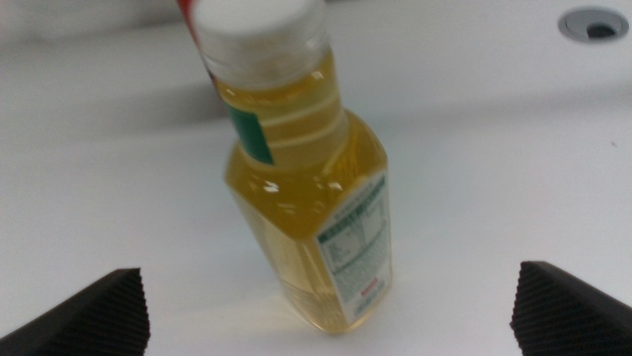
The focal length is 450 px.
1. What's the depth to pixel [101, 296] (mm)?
Looks like 99 mm.
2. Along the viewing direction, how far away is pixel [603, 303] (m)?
0.091 m, roughly.
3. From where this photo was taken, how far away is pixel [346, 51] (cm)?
It's roughly 42.6 cm from the lens.
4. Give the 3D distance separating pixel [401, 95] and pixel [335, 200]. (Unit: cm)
The distance is about 24.1 cm.
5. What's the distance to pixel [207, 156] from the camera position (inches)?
Estimated at 14.6 in.
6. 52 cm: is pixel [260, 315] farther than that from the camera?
No.
